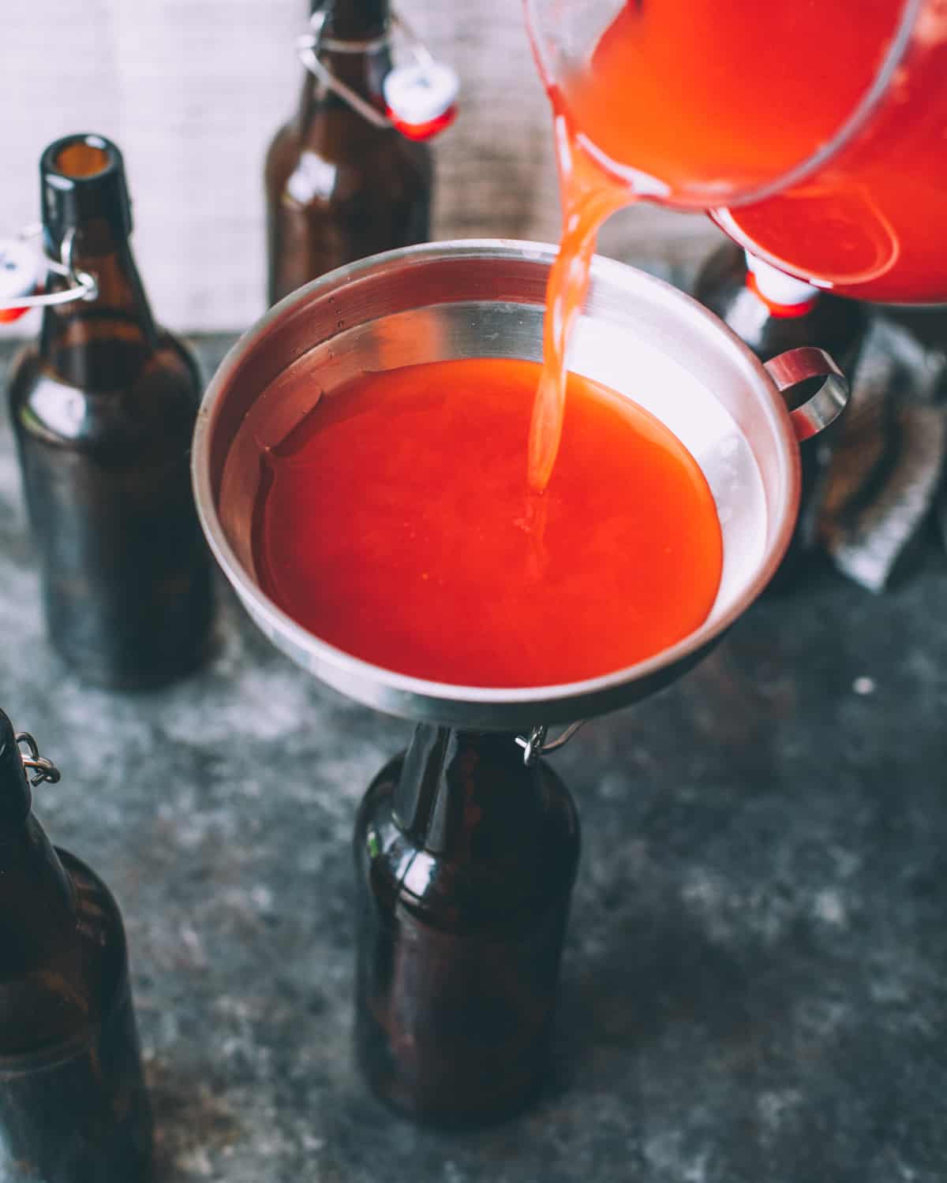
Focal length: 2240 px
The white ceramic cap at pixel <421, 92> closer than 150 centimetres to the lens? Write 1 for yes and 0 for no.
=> 1
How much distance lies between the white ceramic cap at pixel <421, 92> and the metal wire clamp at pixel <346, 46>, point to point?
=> 4.1 centimetres
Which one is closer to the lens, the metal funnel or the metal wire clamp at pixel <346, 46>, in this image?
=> the metal funnel
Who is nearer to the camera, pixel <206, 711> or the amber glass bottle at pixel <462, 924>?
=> the amber glass bottle at pixel <462, 924>
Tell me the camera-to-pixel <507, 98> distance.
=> 93.1 centimetres
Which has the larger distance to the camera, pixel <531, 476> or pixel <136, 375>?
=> pixel <136, 375>
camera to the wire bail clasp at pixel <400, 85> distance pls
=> 78.7 centimetres
